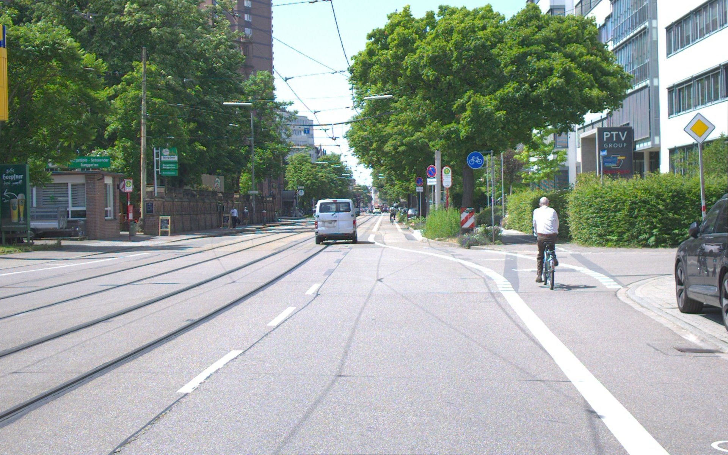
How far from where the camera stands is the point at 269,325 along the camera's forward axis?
54.3ft

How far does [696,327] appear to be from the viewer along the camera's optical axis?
16673 mm

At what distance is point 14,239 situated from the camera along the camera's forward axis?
51.3m

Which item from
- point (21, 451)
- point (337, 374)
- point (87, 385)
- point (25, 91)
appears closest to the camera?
point (21, 451)

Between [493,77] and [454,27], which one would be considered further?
[493,77]

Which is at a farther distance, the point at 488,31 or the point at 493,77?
the point at 493,77

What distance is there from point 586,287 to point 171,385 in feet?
44.2

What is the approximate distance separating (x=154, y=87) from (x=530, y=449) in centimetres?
7277

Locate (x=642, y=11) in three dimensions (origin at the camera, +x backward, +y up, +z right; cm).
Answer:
(-7403, 1196, 1602)

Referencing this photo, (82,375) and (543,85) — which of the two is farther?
(543,85)

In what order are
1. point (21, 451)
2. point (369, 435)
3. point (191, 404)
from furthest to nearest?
1. point (191, 404)
2. point (369, 435)
3. point (21, 451)

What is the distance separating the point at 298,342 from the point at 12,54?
3245 centimetres

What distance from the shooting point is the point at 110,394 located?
1069 centimetres

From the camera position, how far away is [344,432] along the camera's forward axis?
8912 mm

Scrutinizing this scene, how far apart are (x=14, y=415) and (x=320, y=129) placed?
221ft

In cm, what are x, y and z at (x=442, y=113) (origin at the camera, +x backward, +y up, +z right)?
(-4753, 397, 296)

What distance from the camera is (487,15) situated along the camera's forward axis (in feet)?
166

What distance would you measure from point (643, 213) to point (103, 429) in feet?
102

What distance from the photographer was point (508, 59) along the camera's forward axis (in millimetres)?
46919

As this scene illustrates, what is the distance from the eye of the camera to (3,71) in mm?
44177

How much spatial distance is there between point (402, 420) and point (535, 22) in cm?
3963

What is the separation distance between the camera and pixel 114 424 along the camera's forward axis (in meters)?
9.07

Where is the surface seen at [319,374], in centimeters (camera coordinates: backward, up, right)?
(-1185, -137, -39)
